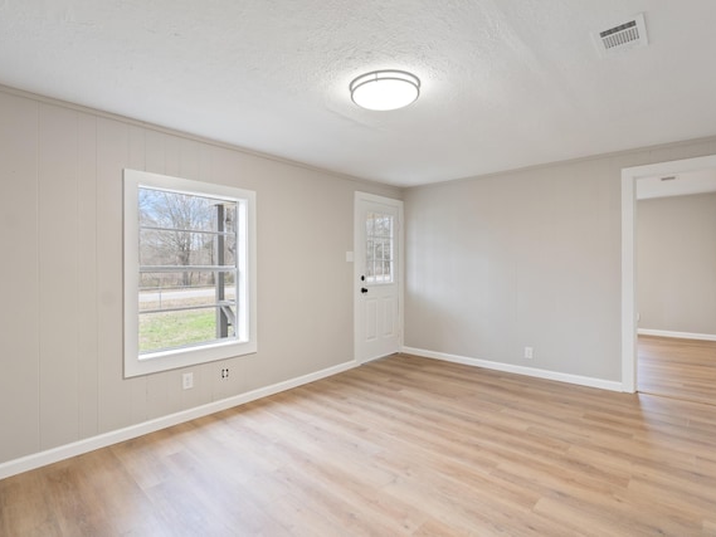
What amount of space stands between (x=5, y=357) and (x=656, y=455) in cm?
427

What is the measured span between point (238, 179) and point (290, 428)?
2.30 metres

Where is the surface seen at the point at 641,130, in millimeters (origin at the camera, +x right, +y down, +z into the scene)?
(2399, -1172, 3164)

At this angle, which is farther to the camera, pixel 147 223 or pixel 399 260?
pixel 399 260

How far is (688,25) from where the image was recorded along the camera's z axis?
5.82ft

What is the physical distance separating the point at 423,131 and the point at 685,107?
1895 millimetres

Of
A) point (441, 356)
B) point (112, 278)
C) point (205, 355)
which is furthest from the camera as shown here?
point (441, 356)

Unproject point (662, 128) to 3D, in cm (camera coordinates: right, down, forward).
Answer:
(256, -117, 313)

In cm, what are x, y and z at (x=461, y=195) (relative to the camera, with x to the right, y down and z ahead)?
(138, -97, 503)

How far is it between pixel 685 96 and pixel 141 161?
397 cm

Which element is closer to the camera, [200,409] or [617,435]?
[617,435]

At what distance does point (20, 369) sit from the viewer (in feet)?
8.23

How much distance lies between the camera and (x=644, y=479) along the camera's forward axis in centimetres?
222

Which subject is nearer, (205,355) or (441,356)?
(205,355)

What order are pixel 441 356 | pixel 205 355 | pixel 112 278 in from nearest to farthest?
pixel 112 278 < pixel 205 355 < pixel 441 356

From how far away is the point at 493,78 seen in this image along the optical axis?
2300mm

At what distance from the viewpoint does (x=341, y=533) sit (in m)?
1.85

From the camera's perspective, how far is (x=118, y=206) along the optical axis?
293 cm

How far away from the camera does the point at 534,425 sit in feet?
9.96

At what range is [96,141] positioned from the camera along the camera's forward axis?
9.27ft

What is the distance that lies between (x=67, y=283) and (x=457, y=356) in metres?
4.24

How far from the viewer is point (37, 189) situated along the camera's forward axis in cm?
258

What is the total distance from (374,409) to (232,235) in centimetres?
214
